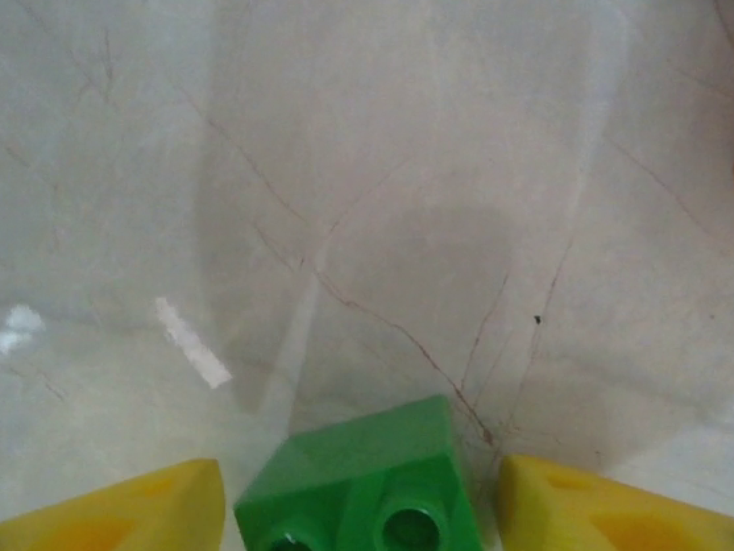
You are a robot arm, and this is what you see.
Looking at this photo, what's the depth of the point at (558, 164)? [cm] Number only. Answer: 9.2
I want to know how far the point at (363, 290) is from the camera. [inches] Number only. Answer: 3.8
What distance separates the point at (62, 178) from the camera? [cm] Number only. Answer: 10.2
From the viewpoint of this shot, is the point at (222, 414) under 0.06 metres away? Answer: No.
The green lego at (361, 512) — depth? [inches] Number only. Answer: 2.8
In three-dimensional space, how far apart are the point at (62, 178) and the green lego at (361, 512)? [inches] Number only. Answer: 3.4
